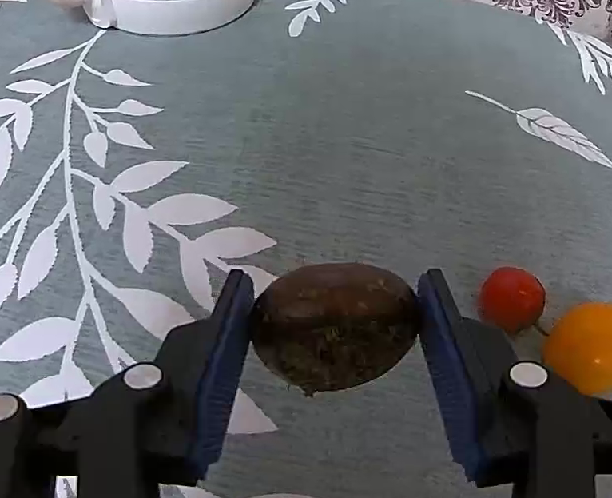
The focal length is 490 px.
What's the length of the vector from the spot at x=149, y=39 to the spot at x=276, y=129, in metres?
0.133 metres
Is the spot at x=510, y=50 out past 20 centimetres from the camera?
Yes
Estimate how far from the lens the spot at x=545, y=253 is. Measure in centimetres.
22.3 centimetres
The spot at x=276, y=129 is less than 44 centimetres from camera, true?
Yes
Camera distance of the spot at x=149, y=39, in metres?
0.309 metres
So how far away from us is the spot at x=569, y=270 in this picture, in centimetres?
21.8 centimetres
